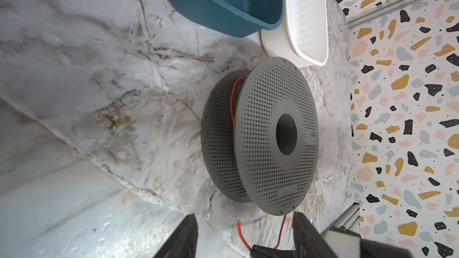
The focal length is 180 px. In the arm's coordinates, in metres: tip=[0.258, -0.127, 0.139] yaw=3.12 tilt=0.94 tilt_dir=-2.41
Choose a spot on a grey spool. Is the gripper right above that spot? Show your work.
Grey spool: pixel (274, 87)
Where the gripper would land: (156, 189)
Offset right in the picture ≈ 0.112 m
Offset up in the picture ≈ 0.110 m
Picture right, in the arm's axes = (cos(yaw), sin(yaw)) = (cos(3.12), sin(3.12)) = (-1.000, 0.022)
Picture up, in the arm's axes = (-sin(yaw), cos(yaw)) = (-0.022, -1.000)
Move = offset right · picture right + offset up · picture up = 0.112 · (-1.000, 0.022) + 0.110 · (-0.022, -1.000) = (-0.114, -0.108) m
Target = tip + move = (0.258, -0.127) + (-0.114, -0.108) = (0.144, -0.235) m
Length of the move = √((-0.114)² + (-0.108)²) = 0.157 m
Lined up (within 0.02 m)? 0.157 ≥ 0.02, so no
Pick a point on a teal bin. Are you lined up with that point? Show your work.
Teal bin: pixel (248, 2)
Where the gripper would land: (156, 189)
Offset right in the picture ≈ 0.118 m
Offset up in the picture ≈ 0.258 m
Picture right, in the arm's axes = (cos(yaw), sin(yaw)) = (cos(3.12), sin(3.12)) = (-1.000, 0.022)
Picture up, in the arm's axes = (-sin(yaw), cos(yaw)) = (-0.022, -1.000)
Move = offset right · picture right + offset up · picture up = 0.118 · (-1.000, 0.022) + 0.258 · (-0.022, -1.000) = (-0.124, -0.255) m
Target = tip + move = (0.258, -0.127) + (-0.124, -0.255) = (0.134, -0.382) m
Length of the move = √((-0.124)² + (-0.255)²) = 0.284 m
Lined up (within 0.02 m)? 0.284 ≥ 0.02, so no
